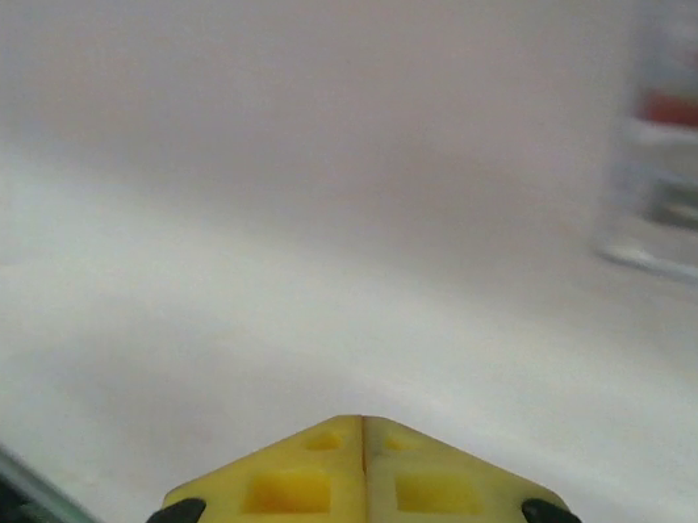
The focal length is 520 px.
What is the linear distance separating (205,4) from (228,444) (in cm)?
22.0

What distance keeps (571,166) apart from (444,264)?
2.26 inches

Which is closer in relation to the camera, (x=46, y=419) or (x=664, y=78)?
(x=664, y=78)

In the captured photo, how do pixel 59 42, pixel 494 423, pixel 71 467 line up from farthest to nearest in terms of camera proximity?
pixel 71 467
pixel 59 42
pixel 494 423

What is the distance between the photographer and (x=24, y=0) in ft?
1.01

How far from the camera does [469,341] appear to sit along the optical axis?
7.81 inches

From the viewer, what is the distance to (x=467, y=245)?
19.4cm

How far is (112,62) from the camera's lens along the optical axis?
27.7 centimetres

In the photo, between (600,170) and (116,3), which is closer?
(600,170)

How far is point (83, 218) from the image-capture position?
1.013 ft

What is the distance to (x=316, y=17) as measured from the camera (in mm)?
212

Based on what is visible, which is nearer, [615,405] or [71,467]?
[615,405]

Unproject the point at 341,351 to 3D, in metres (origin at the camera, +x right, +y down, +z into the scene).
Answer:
(-0.003, 0.040, 0.229)

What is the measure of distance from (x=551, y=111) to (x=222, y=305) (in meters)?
0.17

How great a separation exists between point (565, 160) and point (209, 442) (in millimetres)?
226

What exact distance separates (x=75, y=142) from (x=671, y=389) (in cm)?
31.9

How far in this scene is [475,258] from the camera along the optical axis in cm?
19.3

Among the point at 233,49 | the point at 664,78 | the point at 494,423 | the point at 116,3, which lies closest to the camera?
the point at 664,78

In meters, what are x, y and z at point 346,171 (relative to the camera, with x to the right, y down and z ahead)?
(-0.001, -0.037, 0.215)

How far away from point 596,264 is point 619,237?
1.2 cm

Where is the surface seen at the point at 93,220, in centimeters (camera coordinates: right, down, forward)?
(-15.0, -2.4, 30.4)

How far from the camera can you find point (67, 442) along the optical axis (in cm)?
35.2

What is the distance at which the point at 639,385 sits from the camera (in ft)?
0.56
